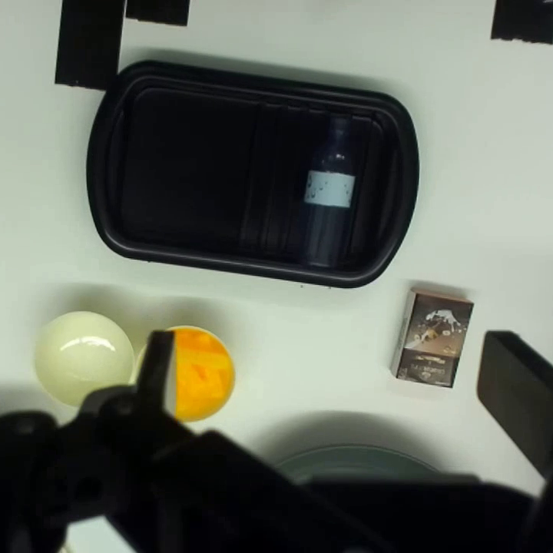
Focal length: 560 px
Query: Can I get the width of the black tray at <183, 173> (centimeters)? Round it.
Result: 15 centimeters, roughly.
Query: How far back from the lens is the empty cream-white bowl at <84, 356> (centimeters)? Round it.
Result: 48 centimeters or so.
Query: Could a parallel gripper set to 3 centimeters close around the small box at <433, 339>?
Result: no
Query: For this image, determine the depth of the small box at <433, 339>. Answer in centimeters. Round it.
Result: About 47 centimeters from the camera.
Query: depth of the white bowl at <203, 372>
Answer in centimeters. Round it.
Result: It's 47 centimeters away.
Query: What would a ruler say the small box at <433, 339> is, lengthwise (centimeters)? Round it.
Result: About 8 centimeters.
